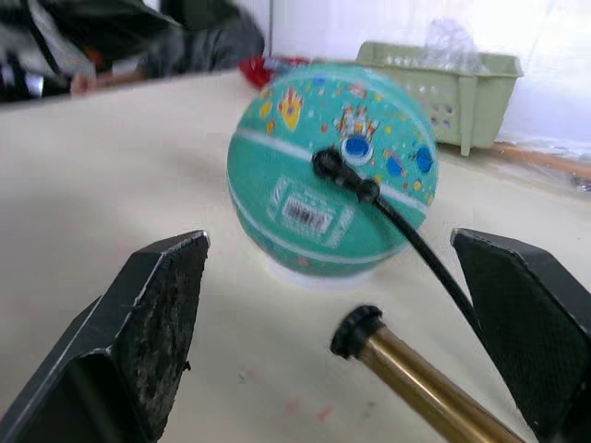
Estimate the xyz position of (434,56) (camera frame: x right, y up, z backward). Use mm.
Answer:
(233, 270, -598)

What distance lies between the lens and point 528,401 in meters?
0.07

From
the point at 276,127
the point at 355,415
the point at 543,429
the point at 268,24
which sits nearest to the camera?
the point at 543,429

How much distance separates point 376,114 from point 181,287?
0.20m

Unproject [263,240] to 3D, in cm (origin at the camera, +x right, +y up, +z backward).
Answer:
(-2.3, -1.6, -27.0)

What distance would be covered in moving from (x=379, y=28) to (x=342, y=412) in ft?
2.68

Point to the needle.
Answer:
(340, 172)

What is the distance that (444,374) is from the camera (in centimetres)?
22.8

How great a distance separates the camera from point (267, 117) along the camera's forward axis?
25.5 cm

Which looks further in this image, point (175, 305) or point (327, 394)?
point (327, 394)

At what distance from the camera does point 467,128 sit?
49.8 cm

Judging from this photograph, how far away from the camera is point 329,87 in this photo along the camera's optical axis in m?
0.25

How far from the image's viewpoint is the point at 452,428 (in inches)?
7.74

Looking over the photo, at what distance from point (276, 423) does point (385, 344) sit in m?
0.08

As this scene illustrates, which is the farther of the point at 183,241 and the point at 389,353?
the point at 389,353

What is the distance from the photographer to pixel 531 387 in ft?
0.23

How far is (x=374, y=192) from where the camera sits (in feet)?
0.69
